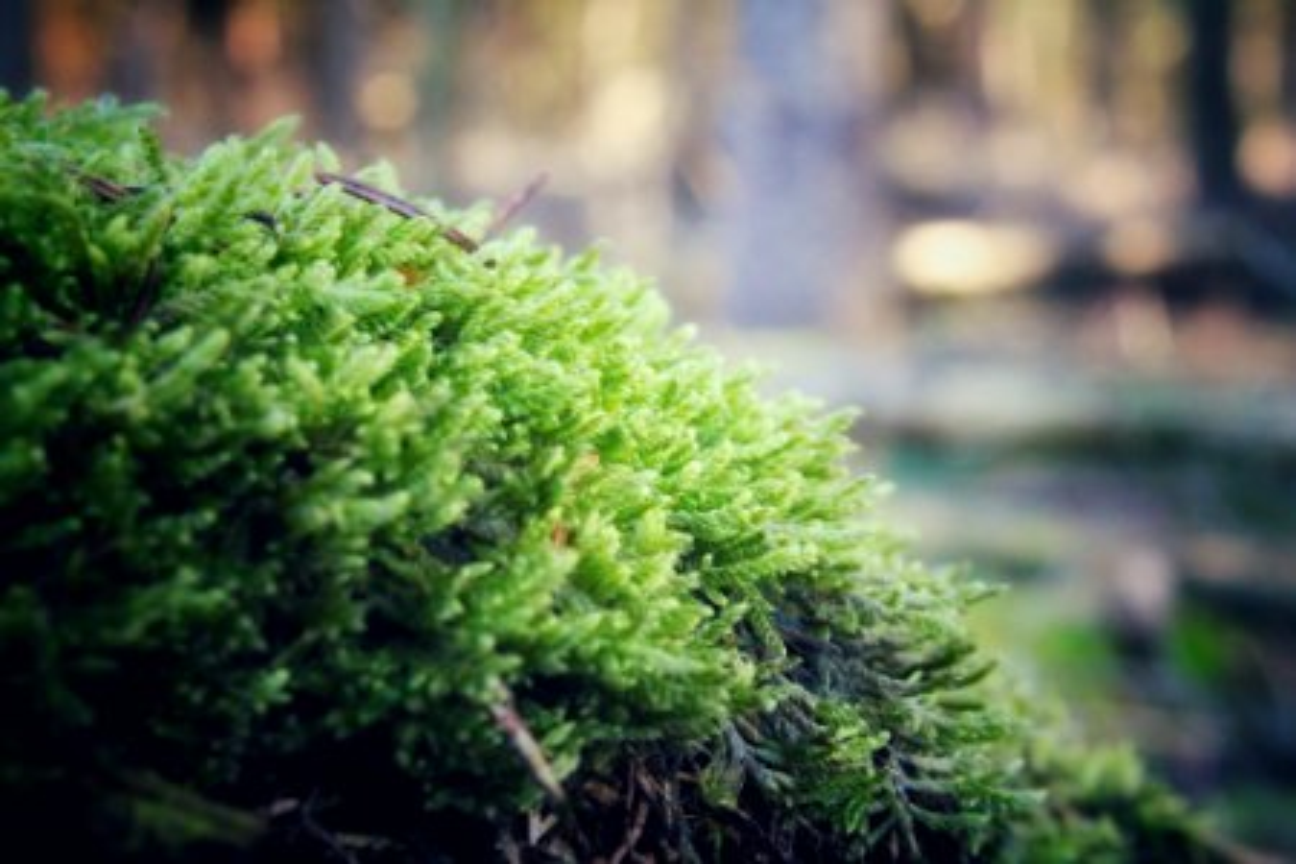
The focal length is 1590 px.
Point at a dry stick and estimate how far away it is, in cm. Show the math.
Location: (393, 205)
Endpoints: (315, 174), (476, 246)
Size in the image = sqrt((476 - 315)^2 + (246 - 174)^2) = 176 px
Real size ≈ 4.0 cm
Distance = focal length * real size / size in the image = 1590 * 4.0 / 176 = 36.1 cm
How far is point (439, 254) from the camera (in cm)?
36.3
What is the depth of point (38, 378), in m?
0.293
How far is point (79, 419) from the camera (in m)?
0.298
